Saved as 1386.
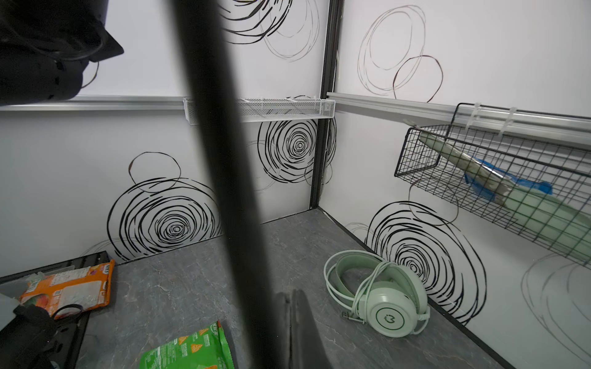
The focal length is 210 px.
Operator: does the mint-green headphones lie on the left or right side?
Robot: right
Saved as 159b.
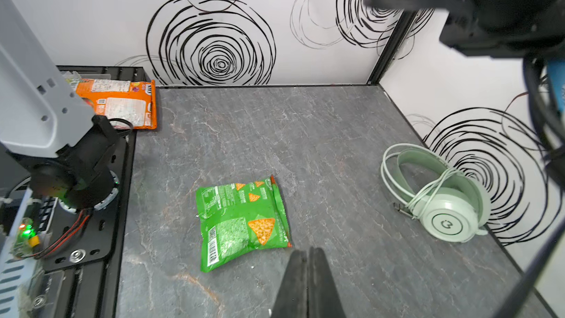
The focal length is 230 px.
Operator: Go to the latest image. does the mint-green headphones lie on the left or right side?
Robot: right
